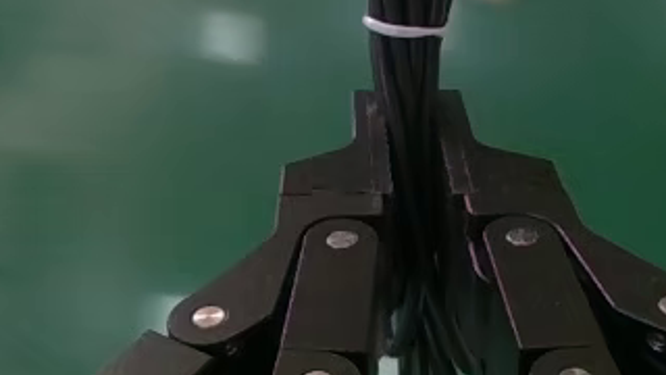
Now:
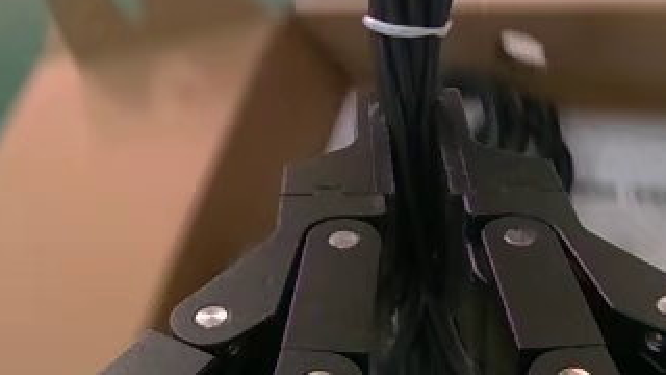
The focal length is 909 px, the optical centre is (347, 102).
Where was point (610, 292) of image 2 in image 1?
on the gripper
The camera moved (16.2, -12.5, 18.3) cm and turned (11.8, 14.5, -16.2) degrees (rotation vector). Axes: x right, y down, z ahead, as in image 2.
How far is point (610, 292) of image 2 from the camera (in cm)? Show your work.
In image 1: it moves with the camera, so can't triangulate
Depth ≈ 11.0 cm
